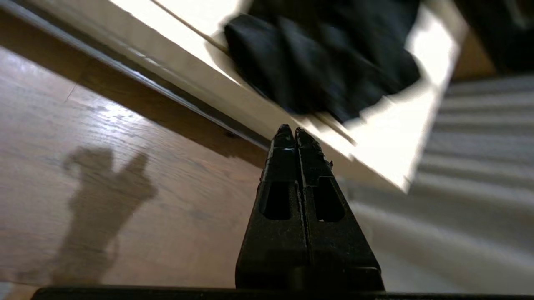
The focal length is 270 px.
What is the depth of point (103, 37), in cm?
29.1
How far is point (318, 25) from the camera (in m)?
0.208
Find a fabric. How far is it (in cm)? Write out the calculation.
Pixel: (321, 57)
Edge pixels: (234, 61), (414, 61)
Size in pixels = 414 - 234 = 180 px
True size ≈ 15.8 cm
Distance = focal length × true size / size in pixels = 270 × 15.8 / 180 = 23.7 cm
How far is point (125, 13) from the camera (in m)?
0.222
